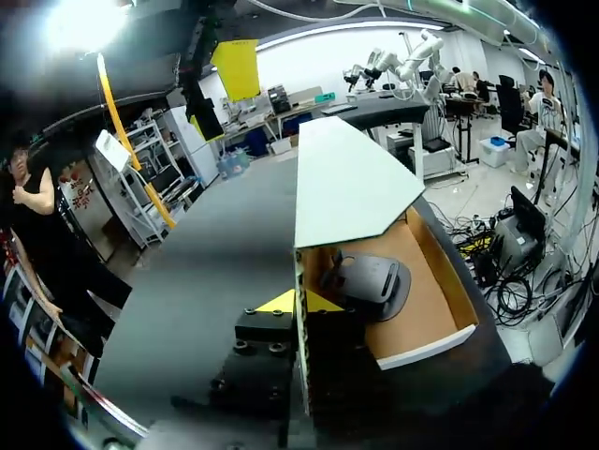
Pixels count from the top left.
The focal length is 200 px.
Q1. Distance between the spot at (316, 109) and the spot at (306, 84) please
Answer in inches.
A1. About 26.8 inches apart.

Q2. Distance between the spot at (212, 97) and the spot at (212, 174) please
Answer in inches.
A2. About 85.3 inches apart.

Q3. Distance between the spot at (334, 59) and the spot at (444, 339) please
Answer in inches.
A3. About 197.9 inches apart.

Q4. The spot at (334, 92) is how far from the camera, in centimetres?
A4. It's 385.9 centimetres away.

